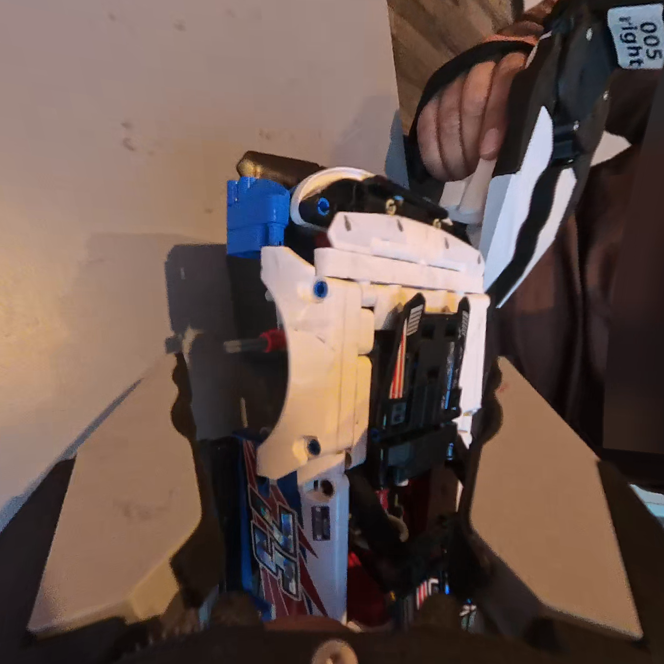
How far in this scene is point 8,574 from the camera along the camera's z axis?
59 millimetres

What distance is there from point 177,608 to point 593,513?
0.077 metres

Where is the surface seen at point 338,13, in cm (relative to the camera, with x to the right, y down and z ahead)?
(0.6, -20.9, 30.5)

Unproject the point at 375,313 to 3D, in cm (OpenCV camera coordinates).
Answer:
(1.5, -0.4, 13.7)

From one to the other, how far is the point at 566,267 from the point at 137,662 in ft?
1.501

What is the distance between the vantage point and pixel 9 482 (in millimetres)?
132

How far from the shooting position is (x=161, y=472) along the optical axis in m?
0.080

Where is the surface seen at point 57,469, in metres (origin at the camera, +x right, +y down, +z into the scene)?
(-0.057, 0.030, 0.081)

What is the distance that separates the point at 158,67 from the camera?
0.204m

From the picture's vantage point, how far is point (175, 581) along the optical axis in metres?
0.060

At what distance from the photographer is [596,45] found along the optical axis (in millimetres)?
253

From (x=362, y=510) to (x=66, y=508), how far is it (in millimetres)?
88

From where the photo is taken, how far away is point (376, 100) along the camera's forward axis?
0.320 meters

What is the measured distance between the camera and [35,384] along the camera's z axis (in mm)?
144

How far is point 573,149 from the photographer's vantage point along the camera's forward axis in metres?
0.265

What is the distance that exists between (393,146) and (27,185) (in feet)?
0.809

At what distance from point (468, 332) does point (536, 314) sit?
28.4 centimetres

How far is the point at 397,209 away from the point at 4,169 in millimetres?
141
